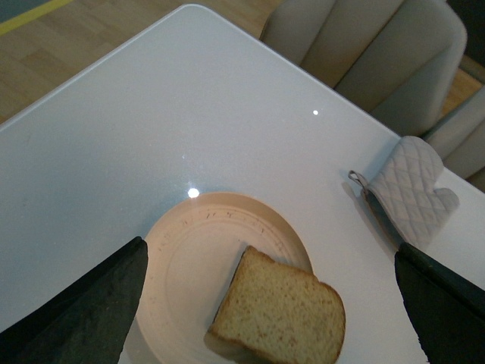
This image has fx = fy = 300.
camera to the bread at (x=280, y=312) distance pls 13.2 inches
In the image seen by the wrist camera, must the arm shift upward or downward to aim at the plate at (x=193, y=249)? down
End effector frame, image vertical: up or down toward the bread at (x=280, y=312)? down
Can you confirm the plate at (x=193, y=249) lies to the right of the end effector? no
How far to the side of the end effector does the bread at (x=280, y=312) lie? 1.3 inches to the right
